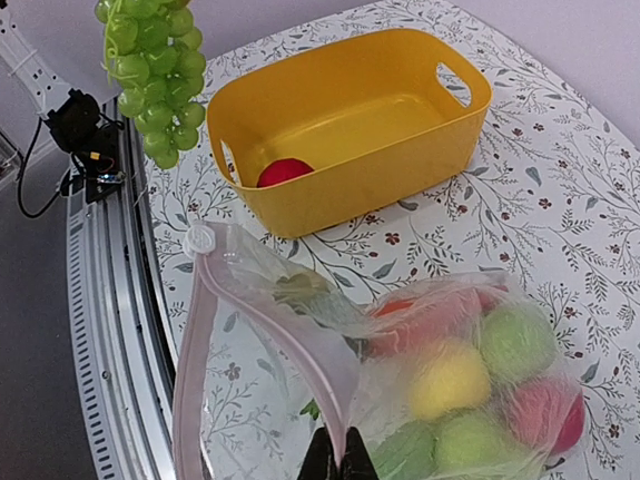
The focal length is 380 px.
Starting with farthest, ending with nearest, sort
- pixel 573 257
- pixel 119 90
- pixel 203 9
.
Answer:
pixel 119 90 → pixel 203 9 → pixel 573 257

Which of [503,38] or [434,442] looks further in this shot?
[503,38]

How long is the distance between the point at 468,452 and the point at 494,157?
0.375 metres

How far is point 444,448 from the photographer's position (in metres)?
0.227

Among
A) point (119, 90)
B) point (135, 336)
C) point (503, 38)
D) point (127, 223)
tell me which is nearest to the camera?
point (135, 336)

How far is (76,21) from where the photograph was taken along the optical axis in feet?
1.837

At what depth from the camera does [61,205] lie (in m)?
0.572

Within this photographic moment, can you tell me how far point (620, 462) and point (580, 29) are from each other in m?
0.601

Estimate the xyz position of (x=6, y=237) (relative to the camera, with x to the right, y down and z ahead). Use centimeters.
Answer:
(-61.6, -0.8, 56.8)

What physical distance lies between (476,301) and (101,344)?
17.07 inches

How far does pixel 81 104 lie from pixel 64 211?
191 mm

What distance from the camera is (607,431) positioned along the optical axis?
0.266m

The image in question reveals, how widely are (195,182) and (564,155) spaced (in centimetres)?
52.7

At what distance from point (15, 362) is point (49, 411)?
12.0cm

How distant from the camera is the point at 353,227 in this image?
1.441 ft

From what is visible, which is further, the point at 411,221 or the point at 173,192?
the point at 173,192

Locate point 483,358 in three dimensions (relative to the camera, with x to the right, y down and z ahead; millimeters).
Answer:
(125, 91, 263)

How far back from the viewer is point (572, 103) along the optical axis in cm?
49.1

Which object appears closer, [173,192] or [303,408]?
[303,408]

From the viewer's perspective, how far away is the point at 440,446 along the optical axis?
0.230m

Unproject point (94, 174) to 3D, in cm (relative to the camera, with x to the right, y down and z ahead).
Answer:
(-38.4, -11.2, 56.2)

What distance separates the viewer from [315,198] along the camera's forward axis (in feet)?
1.221

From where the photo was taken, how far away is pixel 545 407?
0.228 metres
